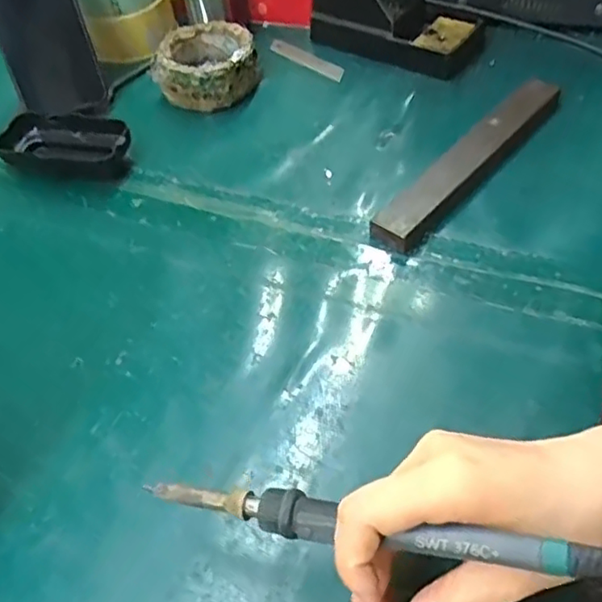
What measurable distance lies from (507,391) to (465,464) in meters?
0.123

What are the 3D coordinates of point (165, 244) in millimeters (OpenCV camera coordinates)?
(-98, -41, 450)

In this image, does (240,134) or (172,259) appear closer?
(172,259)

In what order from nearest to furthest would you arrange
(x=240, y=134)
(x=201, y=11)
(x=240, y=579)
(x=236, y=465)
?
(x=240, y=579), (x=236, y=465), (x=240, y=134), (x=201, y=11)

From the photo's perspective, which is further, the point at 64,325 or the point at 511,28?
the point at 511,28

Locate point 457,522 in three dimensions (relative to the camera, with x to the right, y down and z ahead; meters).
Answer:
(0.058, 0.083, 0.233)

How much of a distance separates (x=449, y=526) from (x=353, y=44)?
46.8cm

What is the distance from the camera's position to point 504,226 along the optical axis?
0.427m

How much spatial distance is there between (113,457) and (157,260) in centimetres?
14.8

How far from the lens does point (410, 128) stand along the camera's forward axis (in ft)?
1.664

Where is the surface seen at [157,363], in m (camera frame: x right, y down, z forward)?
(-0.089, 0.039, 0.387)

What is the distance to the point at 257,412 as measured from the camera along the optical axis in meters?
0.359

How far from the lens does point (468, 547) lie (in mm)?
228

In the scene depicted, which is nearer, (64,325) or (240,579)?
(240,579)

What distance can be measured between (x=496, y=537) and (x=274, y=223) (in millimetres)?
282

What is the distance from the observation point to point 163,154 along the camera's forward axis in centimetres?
51.1

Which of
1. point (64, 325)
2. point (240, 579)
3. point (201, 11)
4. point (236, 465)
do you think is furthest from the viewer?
point (201, 11)

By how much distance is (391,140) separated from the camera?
1.645 ft

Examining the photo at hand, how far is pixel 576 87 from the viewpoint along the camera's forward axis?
1.628 ft

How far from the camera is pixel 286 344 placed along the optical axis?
386 mm

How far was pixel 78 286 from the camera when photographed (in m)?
0.430

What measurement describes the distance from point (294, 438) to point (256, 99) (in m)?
0.331

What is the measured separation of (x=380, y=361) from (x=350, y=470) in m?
0.069
